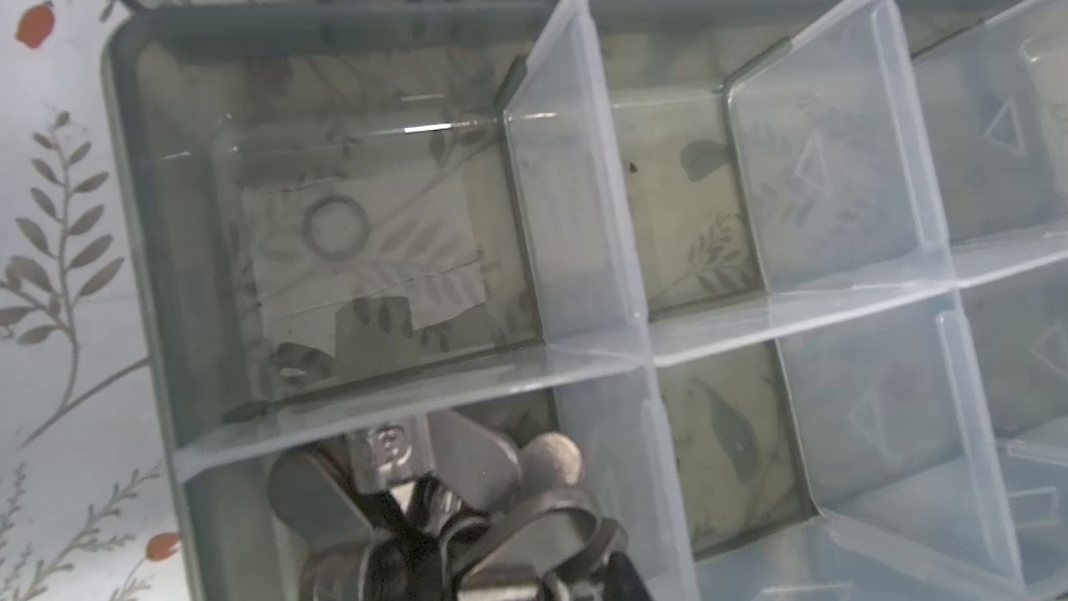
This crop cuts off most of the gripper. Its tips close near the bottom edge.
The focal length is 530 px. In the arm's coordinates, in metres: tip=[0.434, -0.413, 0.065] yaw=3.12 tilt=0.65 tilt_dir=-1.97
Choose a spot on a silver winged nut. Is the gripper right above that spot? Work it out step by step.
Silver winged nut: pixel (503, 600)
Going straight down, the gripper lands at: (518, 590)
Error right in the image ≈ -0.003 m
Error up in the image ≈ -0.001 m
Image right, in the arm's axes = (cos(yaw), sin(yaw)) = (cos(3.12), sin(3.12)) = (-1.000, 0.022)
Image up, in the arm's axes = (-sin(yaw), cos(yaw)) = (-0.022, -1.000)
Move = error right · image right + error up · image up = -0.003 · (-1.000, 0.022) + (-0.001) · (-0.022, -1.000) = (0.003, 0.001) m
New position = tip + move = (0.434, -0.413) + (0.003, 0.001) = (0.437, -0.412) m
Distance to move = √(0.003² + 0.001²) = 0.003 m
Lined up (within 0.02 m)? 0.003 < 0.02, so yes
